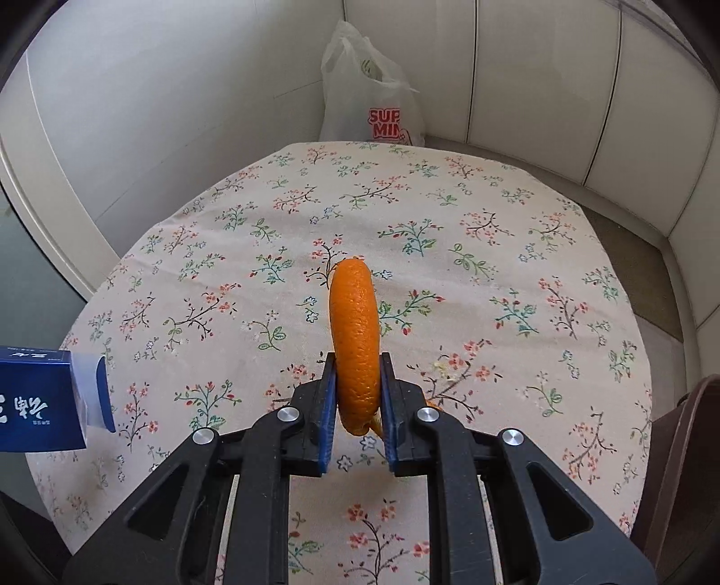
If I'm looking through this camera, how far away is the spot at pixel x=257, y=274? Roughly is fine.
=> roughly 23 cm
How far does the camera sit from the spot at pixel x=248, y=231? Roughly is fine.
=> roughly 27 cm
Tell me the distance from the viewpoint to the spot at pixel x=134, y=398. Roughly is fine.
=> roughly 16 cm
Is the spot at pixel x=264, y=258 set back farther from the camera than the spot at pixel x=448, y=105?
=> nope
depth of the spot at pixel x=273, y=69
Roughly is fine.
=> roughly 48 cm
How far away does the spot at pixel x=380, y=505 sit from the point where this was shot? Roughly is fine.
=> roughly 12 cm
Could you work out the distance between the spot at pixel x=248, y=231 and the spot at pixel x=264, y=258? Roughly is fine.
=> roughly 5 cm
